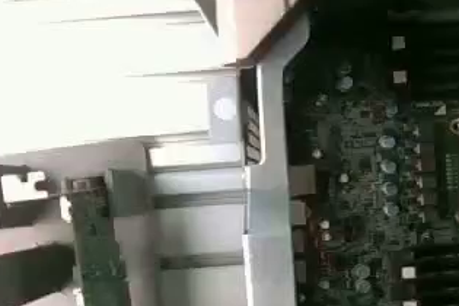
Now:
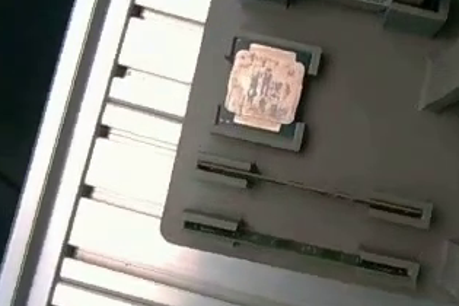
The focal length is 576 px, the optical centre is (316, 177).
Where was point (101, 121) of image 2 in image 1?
out of view
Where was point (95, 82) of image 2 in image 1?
out of view
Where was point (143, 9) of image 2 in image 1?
out of view
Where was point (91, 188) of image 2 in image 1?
out of view
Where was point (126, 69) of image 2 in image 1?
out of view
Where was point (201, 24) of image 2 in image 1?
out of view
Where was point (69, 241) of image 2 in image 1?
out of view
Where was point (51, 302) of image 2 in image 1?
out of view
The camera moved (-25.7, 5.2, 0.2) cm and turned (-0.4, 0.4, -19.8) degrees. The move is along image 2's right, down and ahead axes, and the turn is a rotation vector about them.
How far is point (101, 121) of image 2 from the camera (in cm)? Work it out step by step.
In image 1: out of view, so can't triangulate
Depth by eye ≈ 36.7 cm
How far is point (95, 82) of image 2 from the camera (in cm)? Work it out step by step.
In image 1: out of view, so can't triangulate
Depth by eye ≈ 36.5 cm
